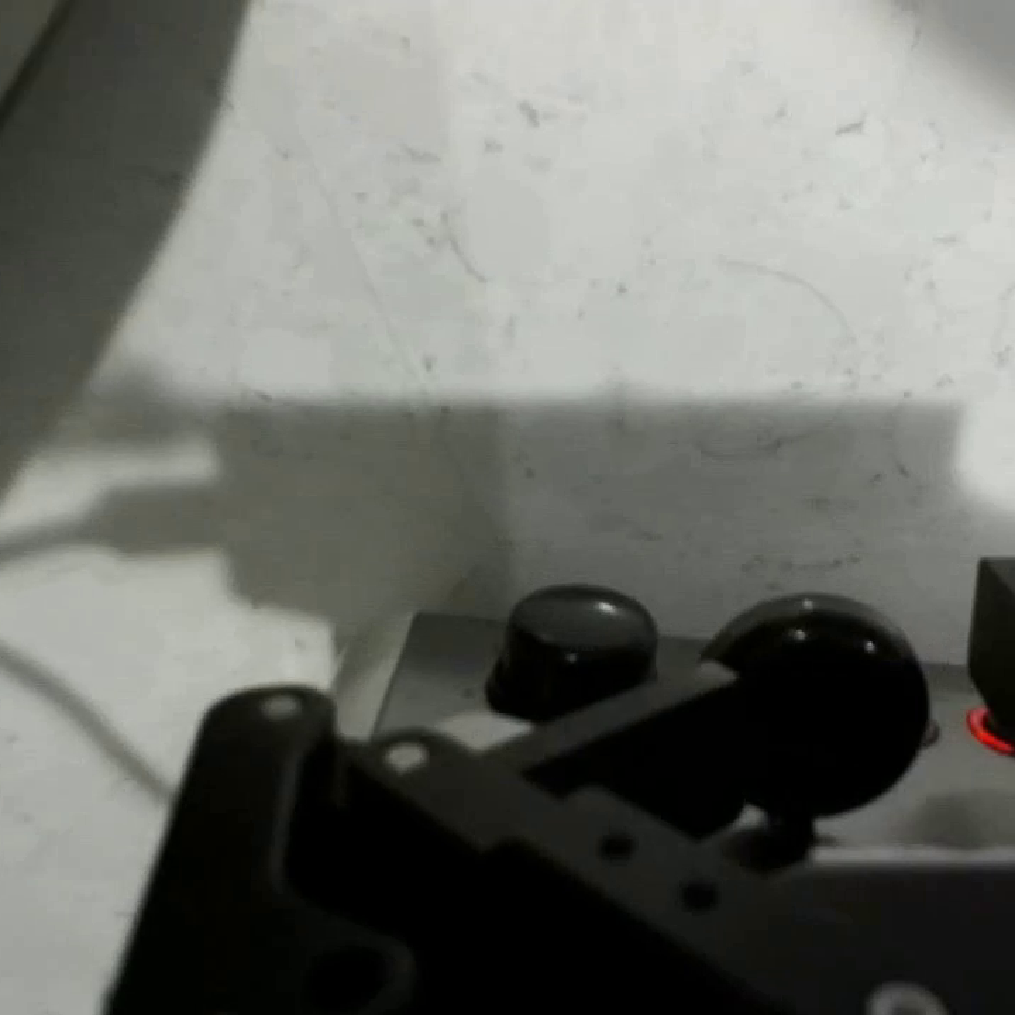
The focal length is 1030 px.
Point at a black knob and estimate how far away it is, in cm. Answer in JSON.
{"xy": [580, 646], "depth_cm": 13.5}
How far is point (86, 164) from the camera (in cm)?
18.5
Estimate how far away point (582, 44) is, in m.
0.179
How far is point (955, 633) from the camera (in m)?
0.230
